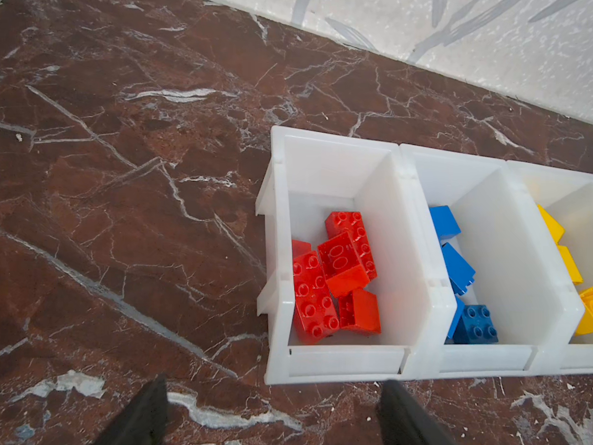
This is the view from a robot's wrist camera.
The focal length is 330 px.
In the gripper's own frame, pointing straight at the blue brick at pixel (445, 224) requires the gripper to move down.
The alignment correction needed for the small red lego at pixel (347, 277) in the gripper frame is 6.2 cm right and 7.3 cm down.
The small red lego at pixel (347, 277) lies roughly 17.7 cm from the fingertips.
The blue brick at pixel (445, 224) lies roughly 32.3 cm from the fingertips.
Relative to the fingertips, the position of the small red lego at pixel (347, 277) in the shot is higher.
